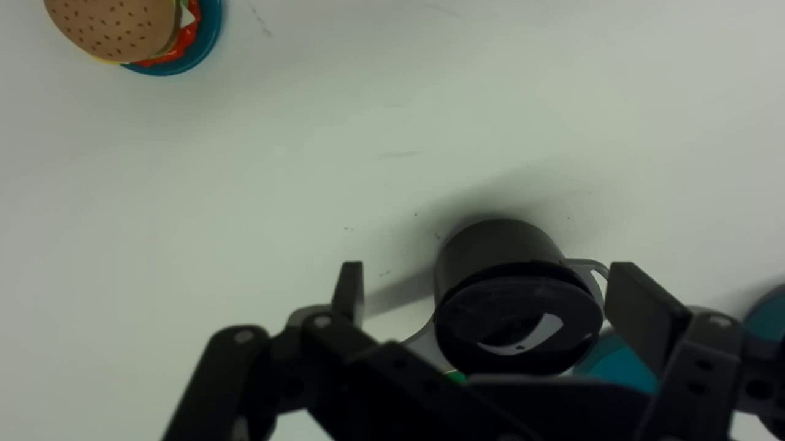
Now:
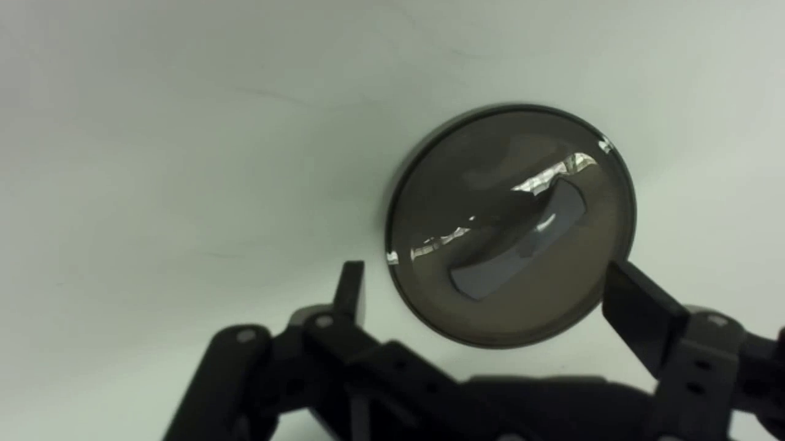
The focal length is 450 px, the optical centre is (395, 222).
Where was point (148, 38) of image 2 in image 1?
out of view
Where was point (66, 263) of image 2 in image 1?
[311, 105]
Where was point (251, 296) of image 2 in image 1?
[410, 133]
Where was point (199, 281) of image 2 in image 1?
[382, 122]
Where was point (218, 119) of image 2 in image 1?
[407, 22]
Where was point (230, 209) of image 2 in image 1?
[406, 78]
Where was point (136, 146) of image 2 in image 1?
[359, 36]
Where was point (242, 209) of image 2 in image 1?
[413, 78]
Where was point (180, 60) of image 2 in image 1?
out of view
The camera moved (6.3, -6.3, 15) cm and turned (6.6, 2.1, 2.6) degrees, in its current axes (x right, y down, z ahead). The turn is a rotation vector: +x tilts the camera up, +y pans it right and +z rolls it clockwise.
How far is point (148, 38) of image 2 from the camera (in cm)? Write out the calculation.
Match in image 1: out of view, so can't triangulate
Depth by eye ≈ 17.1 cm
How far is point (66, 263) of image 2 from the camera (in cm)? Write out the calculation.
Match in image 1: (311, 105)
Lens distortion: small
Corrected for the turn = (311, 105) rotated by (-6.6, -2.1, -2.6) degrees = (292, 162)
Parallax in x = 292 - 66 = 226 px
Pixels from centre = 292 - 395 = -103 px
Depth = (focal length · move right - pixels from centre · move ahead) / parallax = (450 · 6.3 - (-103) · 15) / 226 = (2835 - (-1545)) / 226 = 4380 / 226 = 19.4 cm
